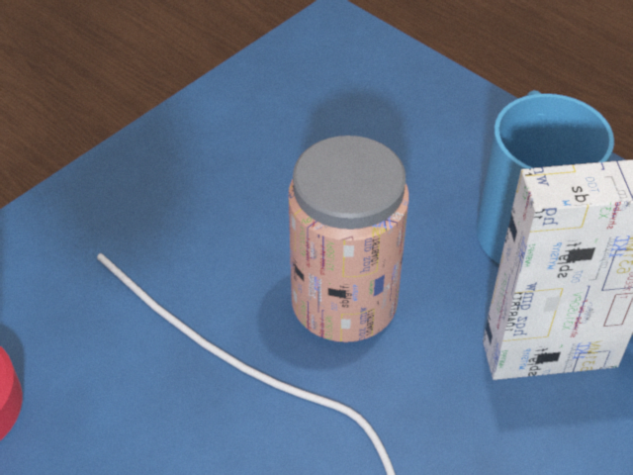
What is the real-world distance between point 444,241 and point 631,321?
6.72 inches

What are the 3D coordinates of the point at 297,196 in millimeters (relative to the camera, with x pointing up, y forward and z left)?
(26, 653, 12)

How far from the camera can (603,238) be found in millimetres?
610

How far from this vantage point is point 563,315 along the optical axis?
66.8 centimetres

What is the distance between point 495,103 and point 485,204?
16.6 centimetres

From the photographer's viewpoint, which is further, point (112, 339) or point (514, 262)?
point (112, 339)

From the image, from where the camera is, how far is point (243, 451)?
26.97 inches

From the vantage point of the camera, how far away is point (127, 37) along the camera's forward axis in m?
1.960

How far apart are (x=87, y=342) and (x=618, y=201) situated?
1.265 feet

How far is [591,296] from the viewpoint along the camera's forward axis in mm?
655

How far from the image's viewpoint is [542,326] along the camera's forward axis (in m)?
0.675

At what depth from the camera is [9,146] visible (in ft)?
5.806

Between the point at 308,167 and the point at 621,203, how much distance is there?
19.7 cm

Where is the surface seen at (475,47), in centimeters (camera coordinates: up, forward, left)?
(36.2, 194.2, -30.2)

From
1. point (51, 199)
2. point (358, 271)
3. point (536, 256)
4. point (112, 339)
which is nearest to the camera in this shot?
point (536, 256)

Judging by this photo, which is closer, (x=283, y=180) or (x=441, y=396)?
(x=441, y=396)

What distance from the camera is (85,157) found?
2.824 ft
